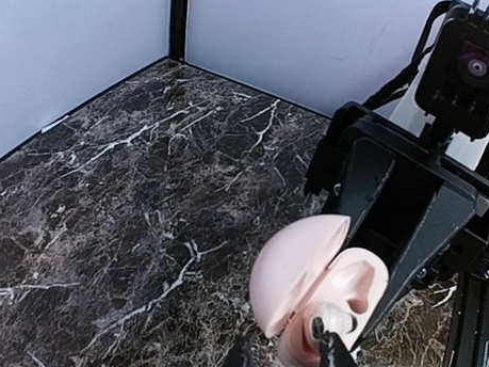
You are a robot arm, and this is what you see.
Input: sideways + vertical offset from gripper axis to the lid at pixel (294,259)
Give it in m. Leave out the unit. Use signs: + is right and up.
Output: +0.002, +0.018
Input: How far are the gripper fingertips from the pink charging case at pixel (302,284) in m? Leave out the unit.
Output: 0.019
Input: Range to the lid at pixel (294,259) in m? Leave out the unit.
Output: 0.102
